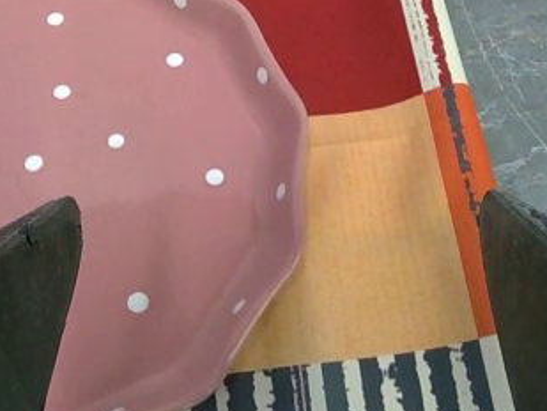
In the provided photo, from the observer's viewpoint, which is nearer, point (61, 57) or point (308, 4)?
point (61, 57)

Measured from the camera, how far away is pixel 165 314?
8.97 inches

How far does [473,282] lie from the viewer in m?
0.235

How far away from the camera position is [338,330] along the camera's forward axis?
23.7 centimetres

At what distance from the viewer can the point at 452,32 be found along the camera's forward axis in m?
0.270

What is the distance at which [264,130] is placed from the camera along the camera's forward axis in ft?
0.823

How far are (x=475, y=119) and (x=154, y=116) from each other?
0.118m

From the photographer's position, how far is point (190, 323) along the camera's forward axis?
8.94 inches

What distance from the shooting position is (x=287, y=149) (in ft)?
0.792

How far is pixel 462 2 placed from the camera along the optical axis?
0.966 feet

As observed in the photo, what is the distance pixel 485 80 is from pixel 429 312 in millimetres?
103

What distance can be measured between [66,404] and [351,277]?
0.099 metres

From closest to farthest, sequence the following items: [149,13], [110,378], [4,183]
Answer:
[110,378] < [4,183] < [149,13]

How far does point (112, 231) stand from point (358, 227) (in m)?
0.085

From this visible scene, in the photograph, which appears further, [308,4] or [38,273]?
[308,4]

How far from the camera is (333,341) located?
0.771ft

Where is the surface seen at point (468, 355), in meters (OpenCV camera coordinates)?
(0.063, 0.048, 0.230)

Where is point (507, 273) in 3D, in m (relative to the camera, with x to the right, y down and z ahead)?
(0.045, 0.013, 0.135)

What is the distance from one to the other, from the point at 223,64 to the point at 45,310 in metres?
0.151

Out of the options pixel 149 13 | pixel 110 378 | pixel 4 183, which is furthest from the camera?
pixel 149 13

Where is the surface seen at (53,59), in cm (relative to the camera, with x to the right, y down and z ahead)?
(-8.4, -5.6, 26.1)

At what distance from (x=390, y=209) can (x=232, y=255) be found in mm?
60
